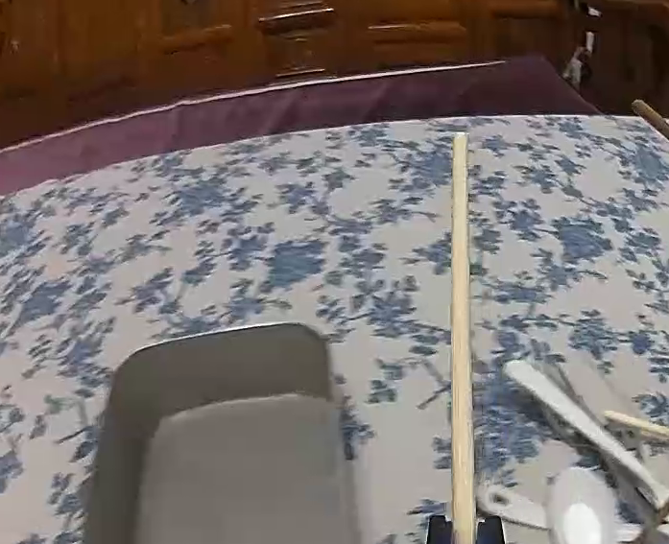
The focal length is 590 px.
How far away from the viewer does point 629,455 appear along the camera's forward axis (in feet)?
0.84

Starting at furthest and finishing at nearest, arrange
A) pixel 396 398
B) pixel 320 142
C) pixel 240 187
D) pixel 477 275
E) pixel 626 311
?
1. pixel 320 142
2. pixel 240 187
3. pixel 477 275
4. pixel 626 311
5. pixel 396 398

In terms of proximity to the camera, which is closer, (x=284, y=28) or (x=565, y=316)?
(x=565, y=316)

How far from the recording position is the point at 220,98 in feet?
3.93

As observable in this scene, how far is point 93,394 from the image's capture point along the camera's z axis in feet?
1.24

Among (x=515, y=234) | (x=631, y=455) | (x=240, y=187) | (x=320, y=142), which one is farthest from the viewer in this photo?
(x=320, y=142)

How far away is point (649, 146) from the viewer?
601 mm

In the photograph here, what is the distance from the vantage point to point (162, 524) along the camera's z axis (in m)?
0.28

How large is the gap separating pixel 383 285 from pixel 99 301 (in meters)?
0.23

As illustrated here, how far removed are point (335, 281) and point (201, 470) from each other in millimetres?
179

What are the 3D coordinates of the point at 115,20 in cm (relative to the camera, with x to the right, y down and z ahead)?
(-52.2, -58.7, 121.2)

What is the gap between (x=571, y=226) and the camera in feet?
1.53

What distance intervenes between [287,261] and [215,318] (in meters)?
0.08

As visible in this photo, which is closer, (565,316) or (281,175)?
(565,316)

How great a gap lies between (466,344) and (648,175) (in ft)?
1.63

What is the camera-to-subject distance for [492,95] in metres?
1.06

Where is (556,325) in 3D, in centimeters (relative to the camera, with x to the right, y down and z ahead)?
(14.5, 3.3, 36.8)

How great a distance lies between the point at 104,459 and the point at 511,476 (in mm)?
210

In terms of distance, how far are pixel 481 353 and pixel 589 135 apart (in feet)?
1.30

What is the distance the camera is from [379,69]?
4.093ft

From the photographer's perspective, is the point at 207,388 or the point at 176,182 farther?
the point at 176,182

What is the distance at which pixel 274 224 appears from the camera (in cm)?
51.7

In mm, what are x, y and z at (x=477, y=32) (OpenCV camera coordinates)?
(285, -542, 1210)
